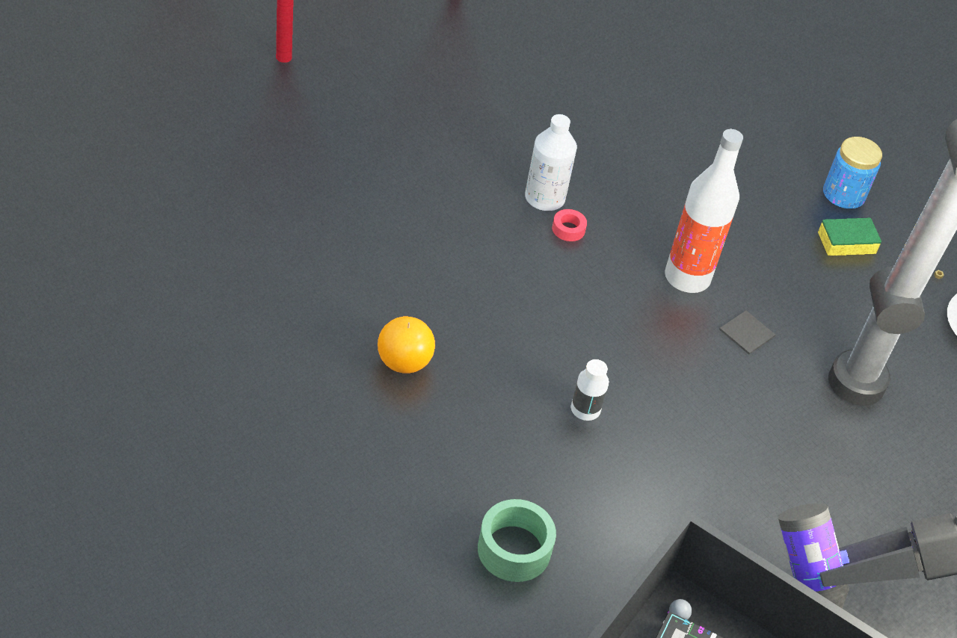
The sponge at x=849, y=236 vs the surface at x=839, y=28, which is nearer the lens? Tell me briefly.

The sponge at x=849, y=236 is closest.

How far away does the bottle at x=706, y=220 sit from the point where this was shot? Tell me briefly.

2.3 meters, roughly.

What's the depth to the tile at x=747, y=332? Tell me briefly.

About 2.3 meters.

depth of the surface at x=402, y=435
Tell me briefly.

About 2.1 meters from the camera.

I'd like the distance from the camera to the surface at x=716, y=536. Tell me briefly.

Looks like 1.9 meters.

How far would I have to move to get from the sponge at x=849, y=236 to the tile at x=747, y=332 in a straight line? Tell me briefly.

Around 0.3 meters, point to point.

